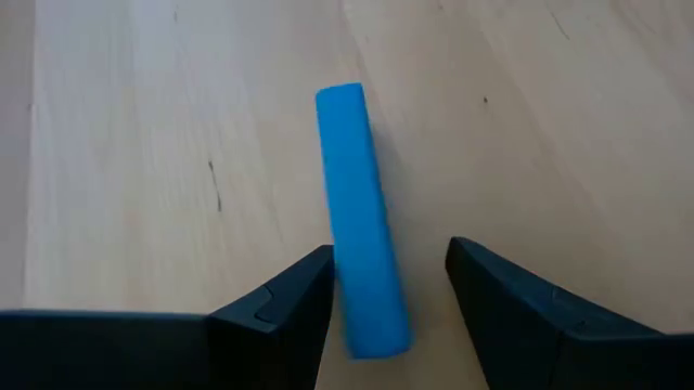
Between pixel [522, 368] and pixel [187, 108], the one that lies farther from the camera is pixel [187, 108].
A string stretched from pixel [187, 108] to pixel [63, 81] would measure 63 millimetres.
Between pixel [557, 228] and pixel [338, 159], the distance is 71 millimetres.
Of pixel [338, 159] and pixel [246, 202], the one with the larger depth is pixel [246, 202].
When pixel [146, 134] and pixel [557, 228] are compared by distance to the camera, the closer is pixel [557, 228].
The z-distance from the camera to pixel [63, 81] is 150 millimetres.
